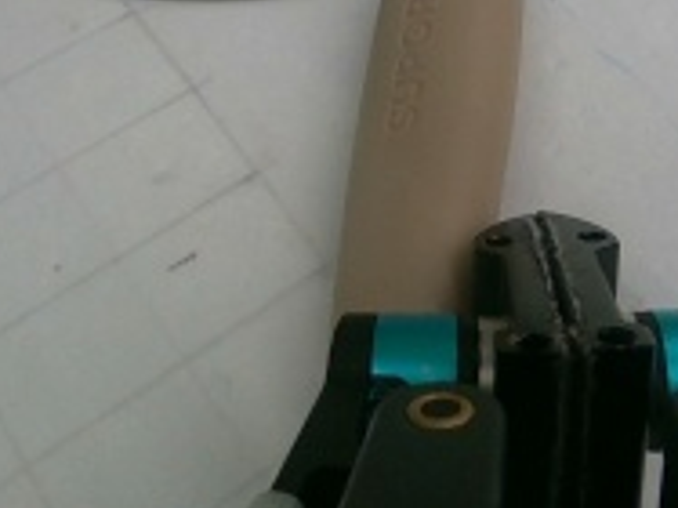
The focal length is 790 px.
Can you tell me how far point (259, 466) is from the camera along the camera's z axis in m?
0.105

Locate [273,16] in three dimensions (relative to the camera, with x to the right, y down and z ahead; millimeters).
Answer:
(-11, -40, 137)

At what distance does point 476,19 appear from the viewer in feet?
0.355

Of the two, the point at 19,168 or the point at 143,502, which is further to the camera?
the point at 19,168

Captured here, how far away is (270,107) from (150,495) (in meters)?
0.061

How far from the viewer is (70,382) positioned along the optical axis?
0.371ft

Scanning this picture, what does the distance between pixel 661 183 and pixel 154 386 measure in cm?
8.0

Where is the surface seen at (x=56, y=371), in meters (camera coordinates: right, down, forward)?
(-0.038, 0.016, 0.114)

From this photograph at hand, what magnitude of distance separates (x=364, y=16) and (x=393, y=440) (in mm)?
91

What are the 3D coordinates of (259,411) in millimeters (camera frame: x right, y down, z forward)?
(-10, 21, 108)

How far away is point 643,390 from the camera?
0.070m

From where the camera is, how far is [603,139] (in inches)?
4.73

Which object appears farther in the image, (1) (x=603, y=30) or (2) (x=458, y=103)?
(1) (x=603, y=30)

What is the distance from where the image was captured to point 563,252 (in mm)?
86

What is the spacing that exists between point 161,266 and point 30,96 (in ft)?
0.128

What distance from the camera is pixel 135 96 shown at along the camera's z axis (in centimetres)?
13.2

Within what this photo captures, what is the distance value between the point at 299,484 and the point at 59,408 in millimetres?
54

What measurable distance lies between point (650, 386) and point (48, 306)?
3.32 inches

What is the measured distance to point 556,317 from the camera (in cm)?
7.6

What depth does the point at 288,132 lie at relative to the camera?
12.6cm
